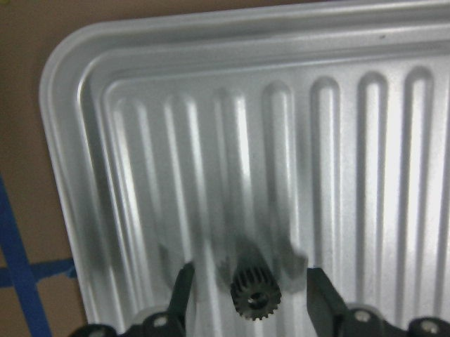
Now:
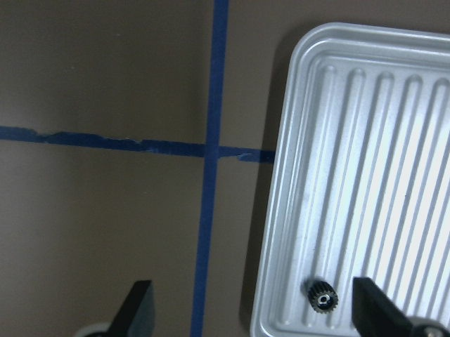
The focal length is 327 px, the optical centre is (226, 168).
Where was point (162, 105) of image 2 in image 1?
out of view
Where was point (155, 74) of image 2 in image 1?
out of view
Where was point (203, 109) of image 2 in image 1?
out of view
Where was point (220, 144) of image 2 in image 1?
[31, 261]
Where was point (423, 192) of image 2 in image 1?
[368, 254]
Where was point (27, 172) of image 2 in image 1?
out of view
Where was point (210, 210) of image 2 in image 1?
out of view
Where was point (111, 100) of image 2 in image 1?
out of view
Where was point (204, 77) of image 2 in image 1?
out of view
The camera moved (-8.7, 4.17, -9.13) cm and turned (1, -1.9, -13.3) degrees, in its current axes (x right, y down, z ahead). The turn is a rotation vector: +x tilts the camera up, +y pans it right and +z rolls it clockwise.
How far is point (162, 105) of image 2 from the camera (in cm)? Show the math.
Same point in image 1: out of view, so can't triangulate
Estimated depth ~ 23.6 cm
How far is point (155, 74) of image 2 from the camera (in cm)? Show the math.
Same point in image 1: out of view, so can't triangulate
Estimated depth ~ 23.1 cm
